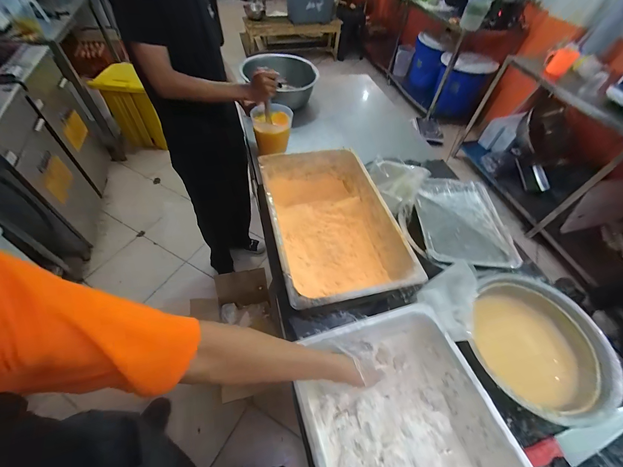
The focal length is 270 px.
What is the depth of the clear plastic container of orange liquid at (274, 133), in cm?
105.2
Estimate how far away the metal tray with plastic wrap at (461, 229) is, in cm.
78.6
